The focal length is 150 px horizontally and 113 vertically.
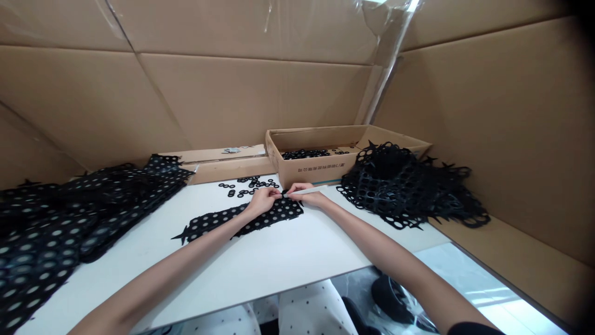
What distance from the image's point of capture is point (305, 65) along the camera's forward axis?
1.698 feet

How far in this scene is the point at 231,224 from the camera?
0.300m

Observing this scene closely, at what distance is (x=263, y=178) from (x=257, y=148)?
315mm

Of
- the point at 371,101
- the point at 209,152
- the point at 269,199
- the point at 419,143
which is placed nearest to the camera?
the point at 269,199

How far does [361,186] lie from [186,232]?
468 mm

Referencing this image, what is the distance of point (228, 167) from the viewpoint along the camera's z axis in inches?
23.50

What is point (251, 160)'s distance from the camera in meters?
0.652

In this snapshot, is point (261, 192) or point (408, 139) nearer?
point (261, 192)

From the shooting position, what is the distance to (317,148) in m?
0.696

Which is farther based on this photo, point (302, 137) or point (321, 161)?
point (302, 137)

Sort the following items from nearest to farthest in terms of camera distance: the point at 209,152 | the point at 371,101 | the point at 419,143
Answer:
the point at 419,143
the point at 371,101
the point at 209,152

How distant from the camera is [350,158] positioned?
0.414m

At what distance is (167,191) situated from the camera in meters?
0.434

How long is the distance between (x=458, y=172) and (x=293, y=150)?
1.811ft

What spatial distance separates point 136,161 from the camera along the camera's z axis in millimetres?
538

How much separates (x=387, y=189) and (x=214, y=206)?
0.478 meters

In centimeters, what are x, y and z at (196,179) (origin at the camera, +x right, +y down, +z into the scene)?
(-33.7, 6.1, 51.8)

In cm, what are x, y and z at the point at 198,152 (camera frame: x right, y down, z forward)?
(-46.2, -9.7, 72.8)

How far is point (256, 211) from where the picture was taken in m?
0.331

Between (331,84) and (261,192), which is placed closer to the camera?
(261,192)

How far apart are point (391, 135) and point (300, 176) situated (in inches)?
18.28

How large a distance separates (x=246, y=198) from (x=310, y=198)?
20.1 cm

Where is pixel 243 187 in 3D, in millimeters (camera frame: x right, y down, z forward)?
(-160, 92, 488)
